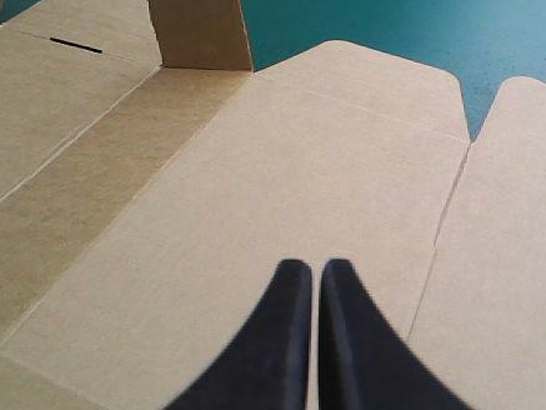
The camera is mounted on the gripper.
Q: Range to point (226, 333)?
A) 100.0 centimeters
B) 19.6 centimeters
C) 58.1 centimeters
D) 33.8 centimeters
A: D)
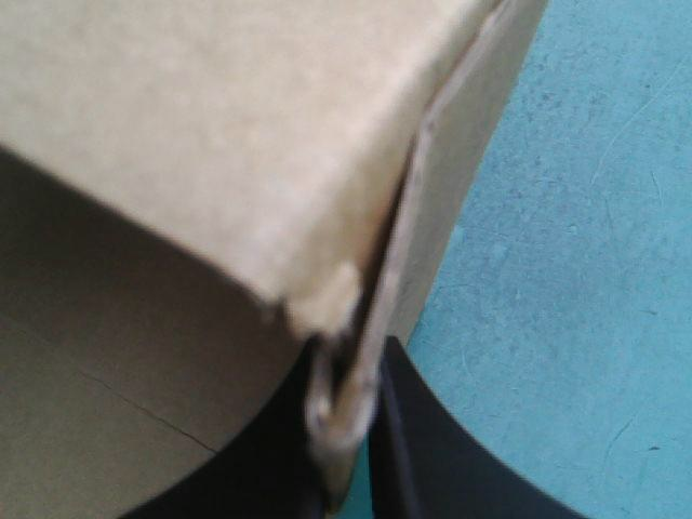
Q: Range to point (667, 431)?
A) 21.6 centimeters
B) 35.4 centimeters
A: A)
